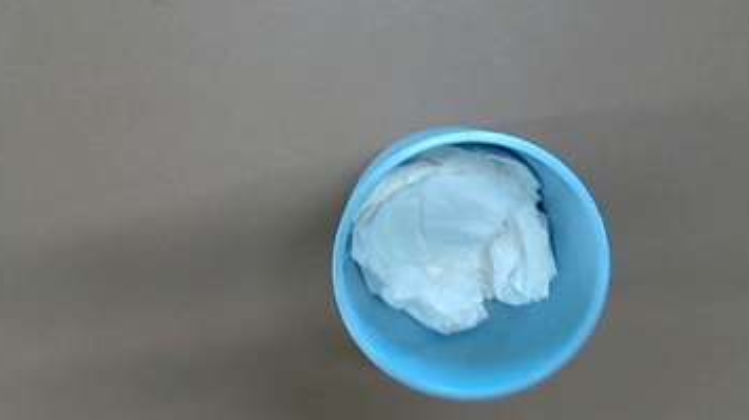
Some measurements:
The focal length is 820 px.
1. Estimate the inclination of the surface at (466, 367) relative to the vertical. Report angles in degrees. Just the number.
4
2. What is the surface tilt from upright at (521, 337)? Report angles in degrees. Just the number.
5
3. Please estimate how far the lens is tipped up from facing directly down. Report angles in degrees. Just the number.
11
